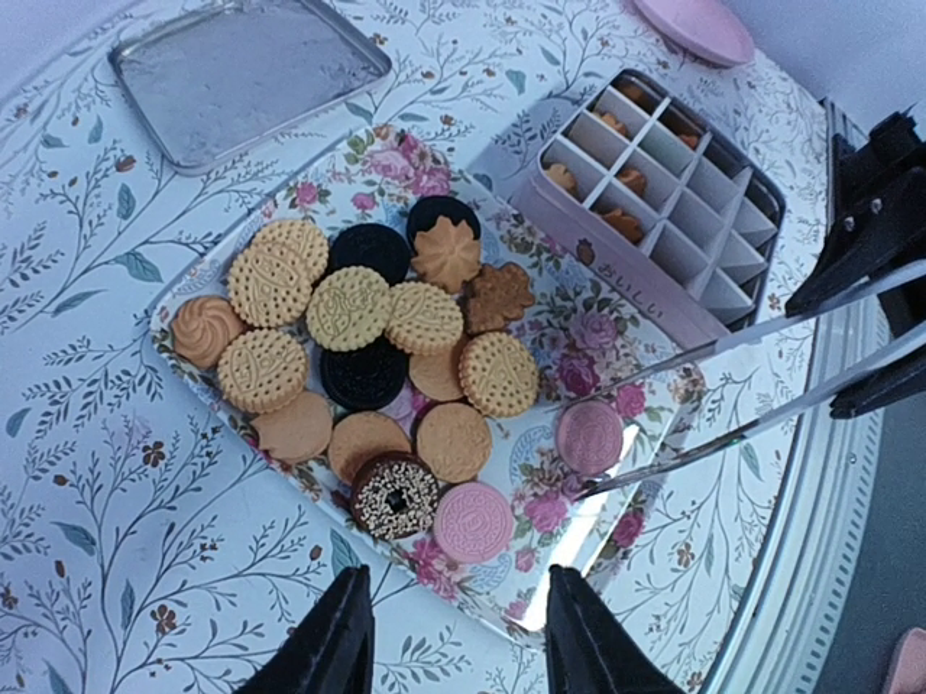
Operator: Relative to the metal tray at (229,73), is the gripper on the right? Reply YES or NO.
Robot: YES
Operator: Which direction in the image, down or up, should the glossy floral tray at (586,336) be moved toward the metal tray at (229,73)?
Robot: up
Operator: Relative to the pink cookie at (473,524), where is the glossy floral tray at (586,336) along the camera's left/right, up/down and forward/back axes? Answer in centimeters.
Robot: right: 7.4cm, then up: 10.0cm, then forward: 6.2cm
